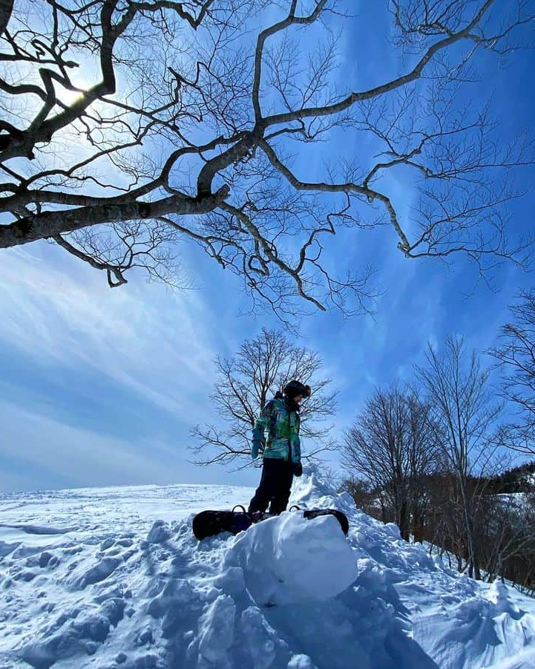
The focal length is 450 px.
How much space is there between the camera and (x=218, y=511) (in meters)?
4.81

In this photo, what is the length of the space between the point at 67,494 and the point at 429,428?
47.4 feet

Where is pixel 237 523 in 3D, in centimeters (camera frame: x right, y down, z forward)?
(-30, 196, 484)

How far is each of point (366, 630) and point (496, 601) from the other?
1.54 metres

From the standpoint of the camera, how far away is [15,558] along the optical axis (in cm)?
462

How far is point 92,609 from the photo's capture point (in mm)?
3376

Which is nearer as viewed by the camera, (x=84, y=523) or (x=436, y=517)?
(x=84, y=523)

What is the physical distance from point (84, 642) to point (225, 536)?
1.80 metres

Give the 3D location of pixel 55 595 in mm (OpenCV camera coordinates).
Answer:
(-1713, 2097, 3811)

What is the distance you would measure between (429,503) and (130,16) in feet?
70.2

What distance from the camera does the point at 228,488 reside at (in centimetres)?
1353

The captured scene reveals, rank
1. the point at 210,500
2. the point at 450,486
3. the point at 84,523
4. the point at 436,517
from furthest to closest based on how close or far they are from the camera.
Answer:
1. the point at 436,517
2. the point at 450,486
3. the point at 210,500
4. the point at 84,523

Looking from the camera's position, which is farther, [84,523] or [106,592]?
[84,523]

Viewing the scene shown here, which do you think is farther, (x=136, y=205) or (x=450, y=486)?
(x=450, y=486)

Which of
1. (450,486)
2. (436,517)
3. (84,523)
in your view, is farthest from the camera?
(436,517)

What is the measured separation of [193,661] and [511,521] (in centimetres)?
2083

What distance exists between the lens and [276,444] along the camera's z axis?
19.5 feet

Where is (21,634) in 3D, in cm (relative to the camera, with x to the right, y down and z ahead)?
(-168, 204, 324)

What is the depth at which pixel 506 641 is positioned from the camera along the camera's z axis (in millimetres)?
3260

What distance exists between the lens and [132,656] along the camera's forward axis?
9.64 feet

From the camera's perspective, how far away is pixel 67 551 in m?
4.62

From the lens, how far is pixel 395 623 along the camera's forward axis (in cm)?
342

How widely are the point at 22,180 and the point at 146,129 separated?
209 cm
